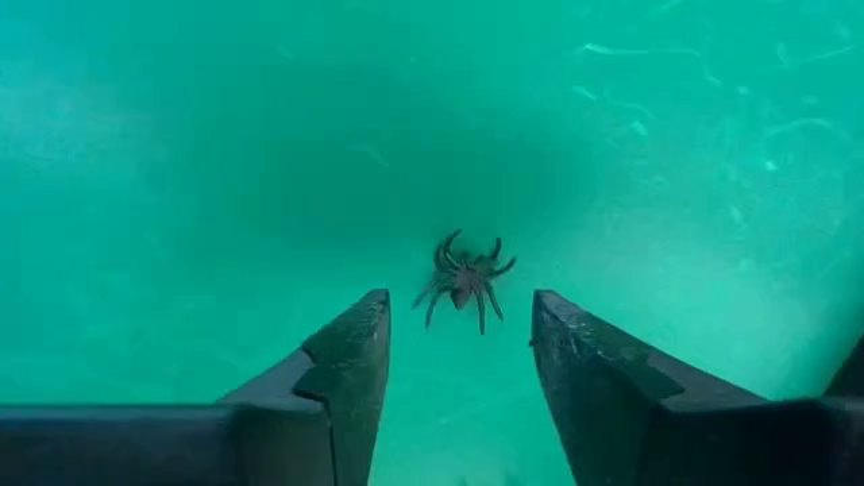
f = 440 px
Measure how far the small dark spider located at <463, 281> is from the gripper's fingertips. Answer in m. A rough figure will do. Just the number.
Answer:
0.03
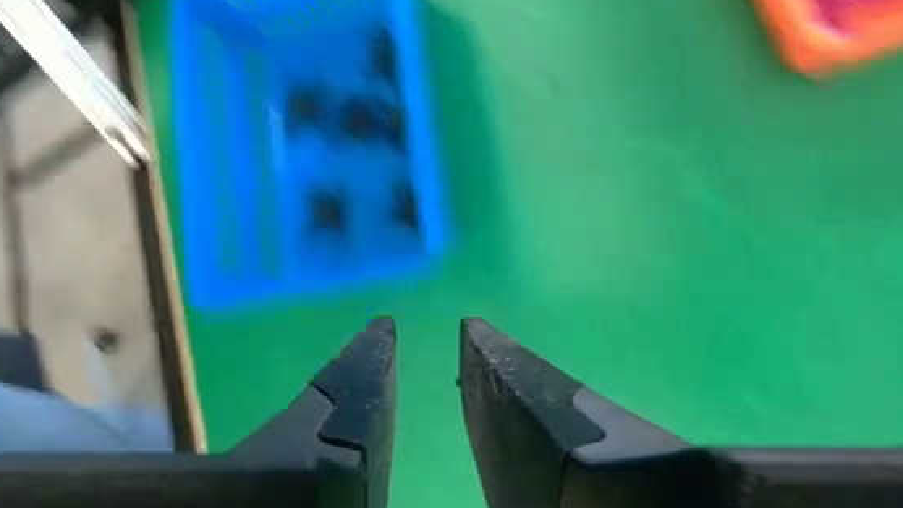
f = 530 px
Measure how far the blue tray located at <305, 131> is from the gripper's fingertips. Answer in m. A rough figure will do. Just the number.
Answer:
0.18
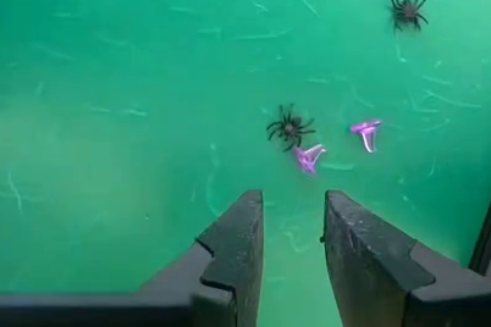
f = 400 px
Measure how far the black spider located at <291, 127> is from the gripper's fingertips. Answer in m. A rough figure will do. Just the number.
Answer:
0.17
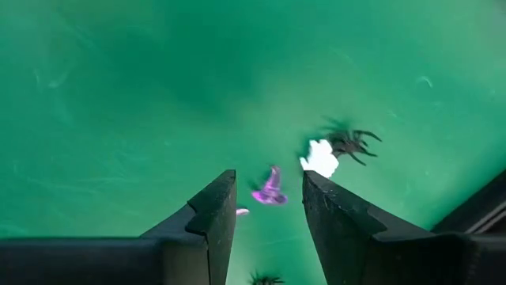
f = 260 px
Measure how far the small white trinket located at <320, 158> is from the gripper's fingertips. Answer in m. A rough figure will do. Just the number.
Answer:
0.06
